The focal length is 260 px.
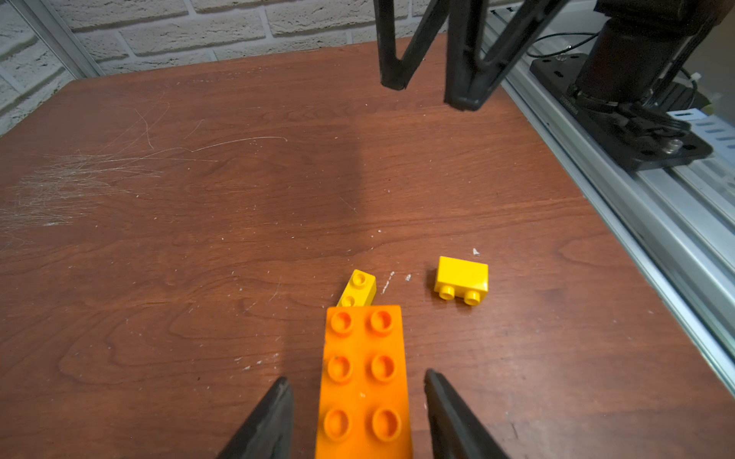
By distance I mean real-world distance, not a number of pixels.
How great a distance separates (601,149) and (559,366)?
0.207m

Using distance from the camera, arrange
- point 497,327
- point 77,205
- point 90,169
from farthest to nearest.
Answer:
point 90,169
point 77,205
point 497,327

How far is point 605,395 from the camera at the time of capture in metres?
0.140

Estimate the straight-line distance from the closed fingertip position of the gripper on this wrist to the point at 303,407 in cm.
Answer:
7.8

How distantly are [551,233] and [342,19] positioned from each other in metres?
0.466

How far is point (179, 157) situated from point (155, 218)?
0.087 m

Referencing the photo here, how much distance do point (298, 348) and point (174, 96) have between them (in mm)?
425

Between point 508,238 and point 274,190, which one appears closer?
point 508,238

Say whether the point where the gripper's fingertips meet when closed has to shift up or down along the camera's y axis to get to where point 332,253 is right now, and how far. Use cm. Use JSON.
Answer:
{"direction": "up", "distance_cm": 3.8}

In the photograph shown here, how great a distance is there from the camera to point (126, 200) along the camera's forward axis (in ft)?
0.876

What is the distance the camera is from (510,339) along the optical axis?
0.523 ft

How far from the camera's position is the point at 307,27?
0.452 metres

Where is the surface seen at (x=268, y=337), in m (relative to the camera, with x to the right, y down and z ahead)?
(-0.063, 0.064, 0.174)

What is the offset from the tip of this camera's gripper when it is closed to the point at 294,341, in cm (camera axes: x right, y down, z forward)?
(-4.5, 1.5, 7.6)

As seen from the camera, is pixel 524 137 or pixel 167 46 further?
pixel 167 46

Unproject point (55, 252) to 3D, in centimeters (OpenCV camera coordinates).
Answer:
(-28.4, 1.3, 23.8)

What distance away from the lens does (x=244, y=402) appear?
15.5 cm

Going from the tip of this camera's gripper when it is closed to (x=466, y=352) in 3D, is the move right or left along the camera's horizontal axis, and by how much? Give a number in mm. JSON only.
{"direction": "right", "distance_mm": 63}

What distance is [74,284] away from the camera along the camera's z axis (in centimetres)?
21.6

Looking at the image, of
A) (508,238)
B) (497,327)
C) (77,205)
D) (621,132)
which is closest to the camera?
(497,327)

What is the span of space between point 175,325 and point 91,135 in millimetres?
346

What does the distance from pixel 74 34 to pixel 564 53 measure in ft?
2.517

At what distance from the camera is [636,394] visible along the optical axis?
0.455 feet

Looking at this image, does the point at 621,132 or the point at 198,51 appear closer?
the point at 621,132

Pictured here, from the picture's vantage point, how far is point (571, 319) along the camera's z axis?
16.2cm

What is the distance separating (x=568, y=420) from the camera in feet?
0.444

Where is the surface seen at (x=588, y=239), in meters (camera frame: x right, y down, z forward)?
(0.168, 0.002, 0.191)
